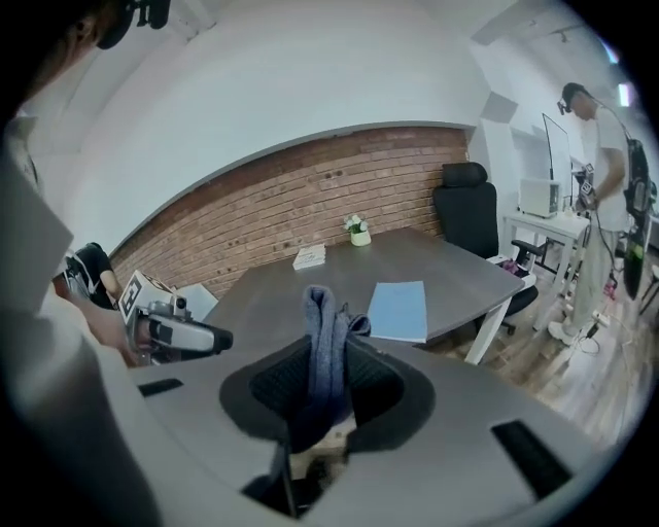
Input: how far away is the cloth at (321, 319) from the camera in this shot
Give it in centimetres.
Output: 10.4 cm
Input: Estimate, in the real 3D scene, the distance from the cloth at (321, 319) to the notebook at (401, 308). Give it in centimetres.
Output: 34.7 cm
Input: So how far away from us is the notebook at (401, 308) in this picture in centimetres?
Output: 37.8 cm
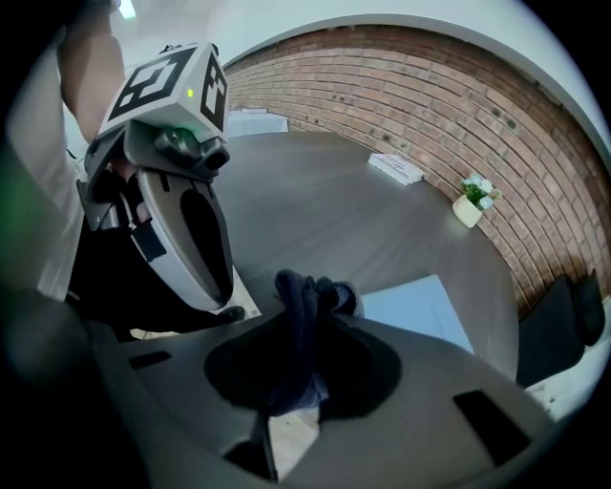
Input: how far away is the notebook at (420, 308) from the camera in this shot
Give it in centimetres.
Output: 15.0 cm
Input: Estimate, in the real 3D scene, the distance from the cloth at (303, 316) to the surface at (324, 250). Give it in centimetres.
Output: 11.8 cm
Input: So how far away from us is the surface at (364, 118) in this picture in centimetres?
Output: 58.7 cm
